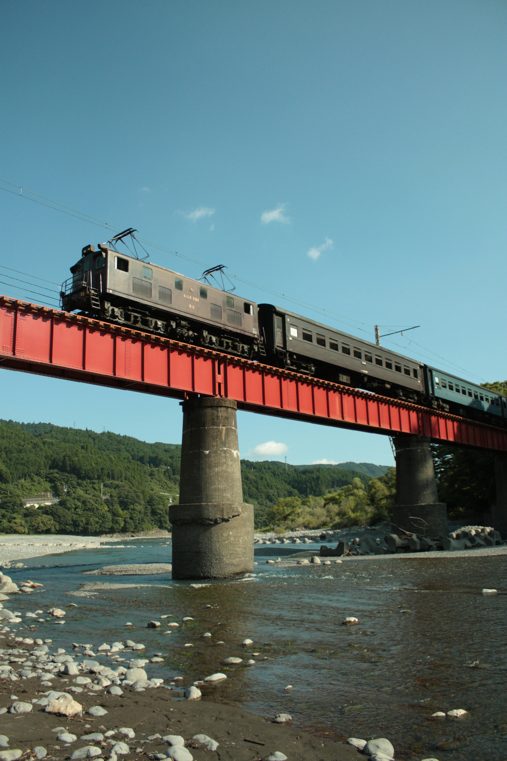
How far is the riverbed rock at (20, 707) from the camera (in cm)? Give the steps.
Opposite edges: (8, 708), (32, 708)
Real span: about 24.7 cm
Apparent span = 32 - 8 = 24 px
Focal length: about 520 px
Depth = focal length * real span / apparent span = 520 * 24.7 / 24 = 535.2 cm
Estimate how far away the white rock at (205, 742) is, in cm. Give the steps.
Opposite edges: (193, 735), (215, 750)
Real span: about 24.6 cm
Apparent span = sqrt((215 - 193)^2 + (750 - 735)^2) = 27 px
Depth = focal length * real span / apparent span = 520 * 24.6 / 27 = 473.8 cm
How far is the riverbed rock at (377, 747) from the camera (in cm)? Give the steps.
Opposite edges: (364, 747), (394, 750)
Real span: about 28.0 cm
Apparent span = sqrt((394 - 364)^2 + (750 - 747)^2) = 30 px
Depth = focal length * real span / apparent span = 520 * 28.0 / 30 = 485.3 cm
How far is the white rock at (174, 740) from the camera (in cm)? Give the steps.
Opposite edges: (161, 738), (184, 741)
Real span: about 21.0 cm
Apparent span = sqrt((184 - 161)^2 + (741 - 738)^2) = 23 px
Depth = focal length * real span / apparent span = 520 * 21.0 / 23 = 474.8 cm
